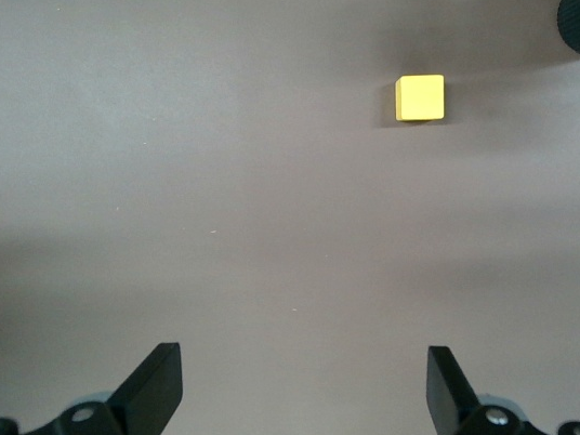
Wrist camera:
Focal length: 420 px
Move the jaws to point at the yellow block: how far each way? Answer in inches. Digits only. Count left and down as positive.
(-4.2, -5.8)

Give me the depth of the yellow block. Answer in inches. Digits only.
18.8

